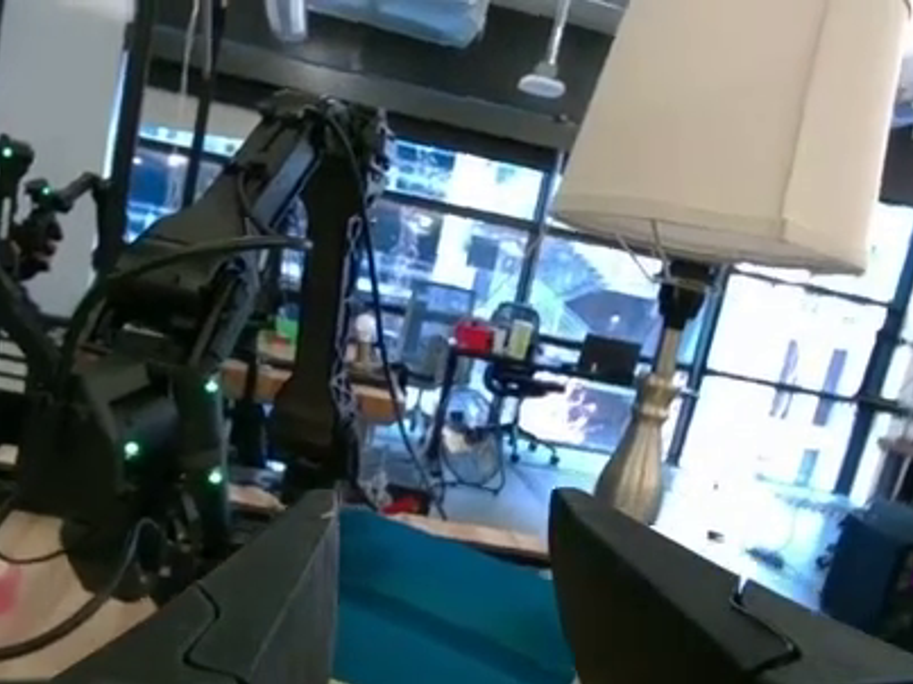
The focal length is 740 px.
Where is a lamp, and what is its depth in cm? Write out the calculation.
Pixel: (723, 168)
Edge pixels: (572, 225), (845, 273)
Apparent size = √((845 − 572)² + (273 − 225)²) = 277 px
Physical size ≈ 19.9 cm
Depth = focal length × physical size ÷ apparent size = 740 × 19.9 ÷ 277 = 53.2 cm
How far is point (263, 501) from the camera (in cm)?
82.0
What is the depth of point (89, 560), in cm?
40.4
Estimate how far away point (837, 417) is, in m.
4.303
